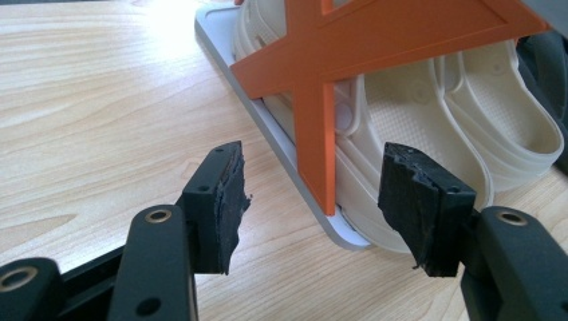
Q: Given 30 cm, is the orange brace near (x=375, y=40) nearer the camera than that? Write 1 for yes and 0 for no.
A: 1
Q: Given 8 cm, is the spot at (x=19, y=88) nearer the camera than that? Write 1 for yes and 0 for no.
A: 0
Q: Given 8 cm, is the spot at (x=374, y=51) nearer the camera than that? Write 1 for yes and 0 for no.
A: 0
